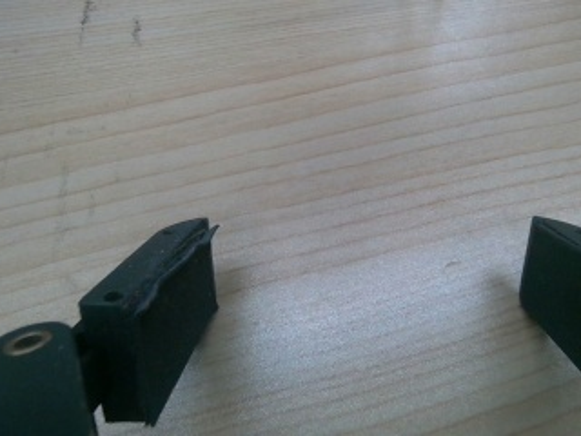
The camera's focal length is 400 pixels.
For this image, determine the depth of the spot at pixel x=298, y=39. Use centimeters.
The spot at pixel x=298, y=39 sits about 15.4 cm away.
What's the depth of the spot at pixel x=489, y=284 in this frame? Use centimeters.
Depth: 10.3 cm.
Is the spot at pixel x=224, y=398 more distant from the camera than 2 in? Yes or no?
Yes
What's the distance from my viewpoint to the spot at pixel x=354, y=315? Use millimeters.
Approximately 103 mm.
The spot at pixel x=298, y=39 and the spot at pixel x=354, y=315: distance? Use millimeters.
109 mm
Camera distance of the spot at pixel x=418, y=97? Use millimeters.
It's roughly 135 mm from the lens.
